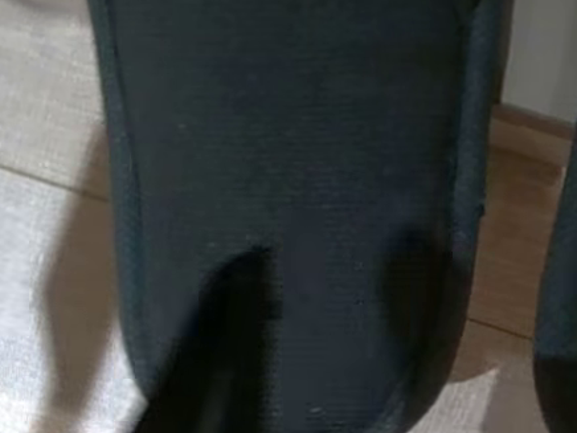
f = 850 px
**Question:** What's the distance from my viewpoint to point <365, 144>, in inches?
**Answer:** 6.8 in

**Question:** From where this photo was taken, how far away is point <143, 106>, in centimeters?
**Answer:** 18.7 cm

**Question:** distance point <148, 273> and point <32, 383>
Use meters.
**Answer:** 0.123 m

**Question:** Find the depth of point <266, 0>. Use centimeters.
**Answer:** 18.0 cm

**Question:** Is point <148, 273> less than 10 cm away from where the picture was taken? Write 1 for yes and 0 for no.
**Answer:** 0

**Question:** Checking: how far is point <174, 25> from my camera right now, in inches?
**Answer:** 7.3 in

